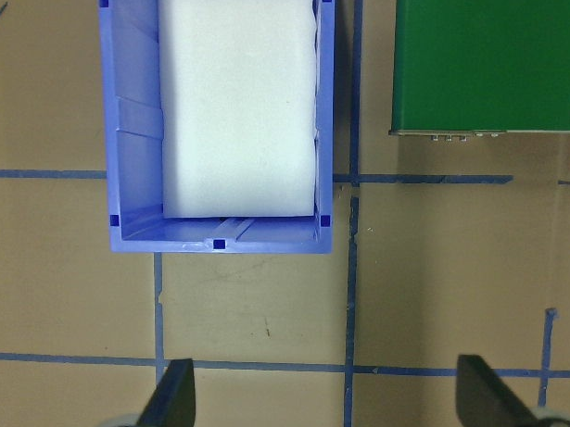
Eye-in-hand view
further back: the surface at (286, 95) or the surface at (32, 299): the surface at (32, 299)
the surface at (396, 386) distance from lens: 21.2 inches
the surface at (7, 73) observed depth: 20.7 inches
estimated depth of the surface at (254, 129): 18.8 inches
